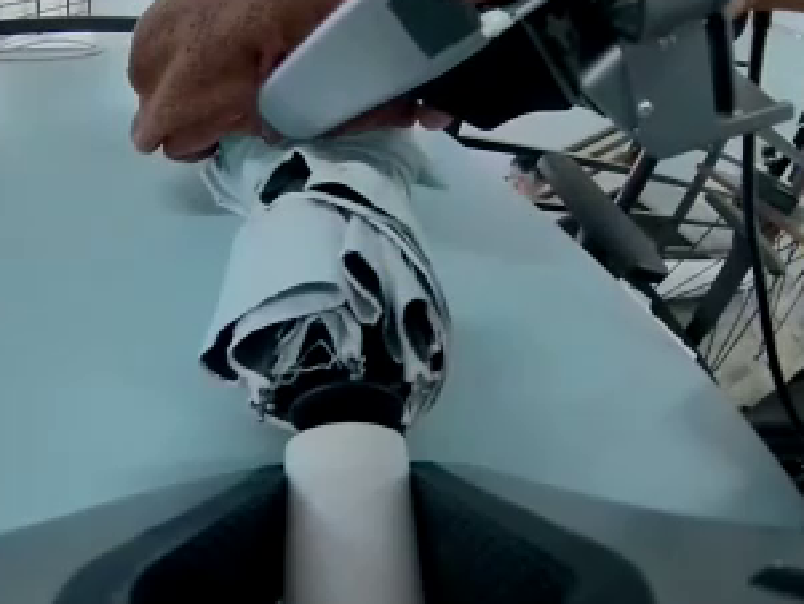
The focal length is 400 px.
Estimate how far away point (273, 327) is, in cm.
10.3
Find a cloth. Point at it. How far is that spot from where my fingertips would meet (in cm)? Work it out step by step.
Where the fingertips would meet: at (378, 453), depth ≈ 11.0 cm
Cloth: at (332, 295), depth ≈ 10.1 cm
Forward = object depth − fingertip depth = 10.1 − 11.0 = -0.9 cm
Right of the fingertips ≈ -1.3 cm
Down from the fingertips ≈ -4.6 cm
Total distance = √(forward² + right² + down²) = √((-0.9)² + (-1.3)² + (-4.6)²) = 4.9 cm
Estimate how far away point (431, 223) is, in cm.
25.7
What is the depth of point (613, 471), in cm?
12.6
